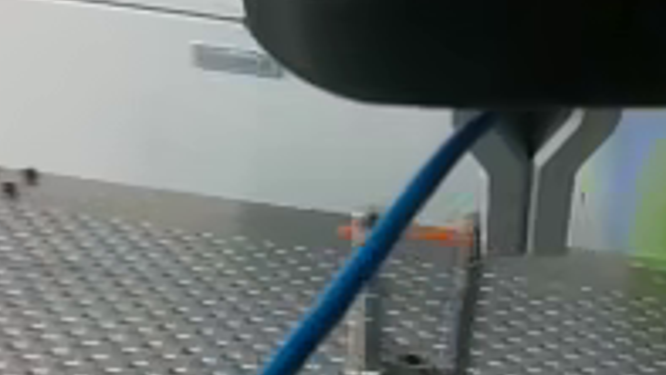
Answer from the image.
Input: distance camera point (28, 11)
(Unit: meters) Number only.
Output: 1.20
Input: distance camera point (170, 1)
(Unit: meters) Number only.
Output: 1.17
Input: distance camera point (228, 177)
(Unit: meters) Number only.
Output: 1.23
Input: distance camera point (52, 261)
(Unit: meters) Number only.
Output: 0.61
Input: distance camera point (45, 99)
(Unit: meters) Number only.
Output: 1.24
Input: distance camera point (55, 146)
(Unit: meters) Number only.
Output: 1.26
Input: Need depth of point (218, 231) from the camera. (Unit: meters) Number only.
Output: 0.67
